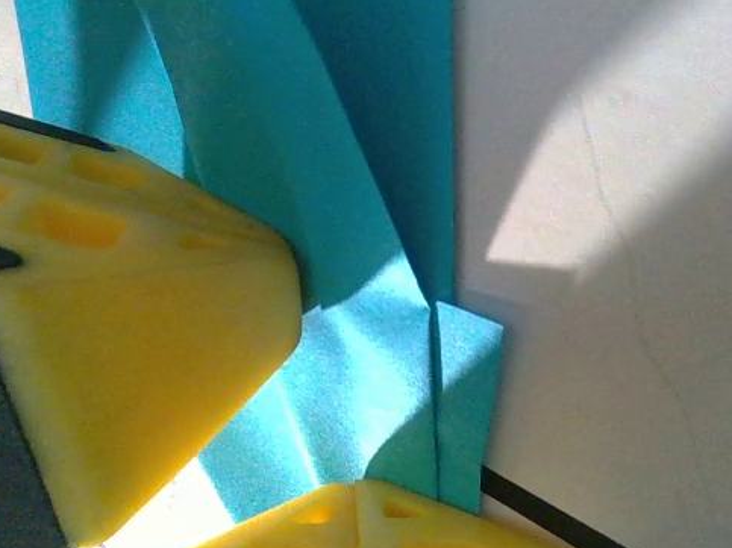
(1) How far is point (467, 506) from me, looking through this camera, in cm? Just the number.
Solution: 7.8
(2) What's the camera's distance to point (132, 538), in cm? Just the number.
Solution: 15.4
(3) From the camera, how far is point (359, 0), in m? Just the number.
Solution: 0.067
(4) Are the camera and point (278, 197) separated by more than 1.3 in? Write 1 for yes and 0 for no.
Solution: 1
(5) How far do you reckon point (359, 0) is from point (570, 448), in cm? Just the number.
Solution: 5.5
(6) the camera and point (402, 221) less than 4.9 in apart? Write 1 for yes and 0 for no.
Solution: 1
